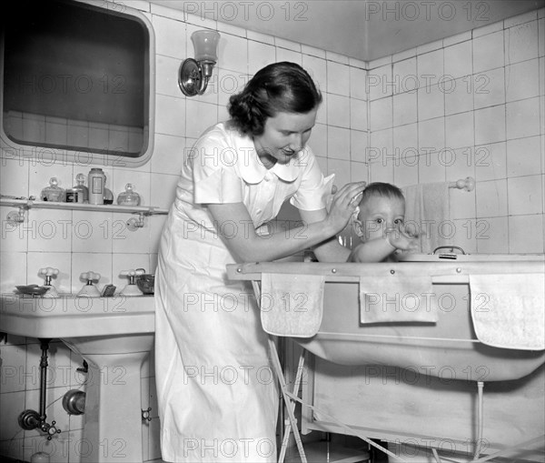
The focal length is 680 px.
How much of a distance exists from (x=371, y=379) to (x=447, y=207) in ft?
3.72

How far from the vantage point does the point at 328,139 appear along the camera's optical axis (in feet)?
10.4

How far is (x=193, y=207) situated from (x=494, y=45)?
5.42ft

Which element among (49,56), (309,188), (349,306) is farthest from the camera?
(49,56)

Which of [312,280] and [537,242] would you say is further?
[537,242]

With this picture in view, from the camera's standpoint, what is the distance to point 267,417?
1.79 metres

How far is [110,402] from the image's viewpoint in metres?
2.10

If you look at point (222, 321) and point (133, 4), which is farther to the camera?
point (133, 4)

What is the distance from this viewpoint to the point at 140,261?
8.34ft

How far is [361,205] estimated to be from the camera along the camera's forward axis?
2193 mm

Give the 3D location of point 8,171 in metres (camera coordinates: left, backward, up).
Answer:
(0.87, -2.26, 0.20)

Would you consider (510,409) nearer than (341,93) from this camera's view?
Yes

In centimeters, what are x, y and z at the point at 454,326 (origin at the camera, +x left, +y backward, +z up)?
(-39, -145, -20)

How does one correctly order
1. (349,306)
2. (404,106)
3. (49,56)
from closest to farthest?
(349,306)
(49,56)
(404,106)

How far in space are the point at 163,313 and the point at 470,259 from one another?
92 cm

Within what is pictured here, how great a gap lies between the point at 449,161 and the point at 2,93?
5.94 ft

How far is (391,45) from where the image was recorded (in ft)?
10.5

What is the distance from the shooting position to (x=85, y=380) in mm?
2350

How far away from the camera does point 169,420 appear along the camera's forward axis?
183cm

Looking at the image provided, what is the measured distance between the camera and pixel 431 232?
2.83m

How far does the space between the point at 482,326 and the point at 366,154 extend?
2.09 m

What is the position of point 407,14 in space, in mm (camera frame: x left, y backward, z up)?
(-580, -2943, 933)

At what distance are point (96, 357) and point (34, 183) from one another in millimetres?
653
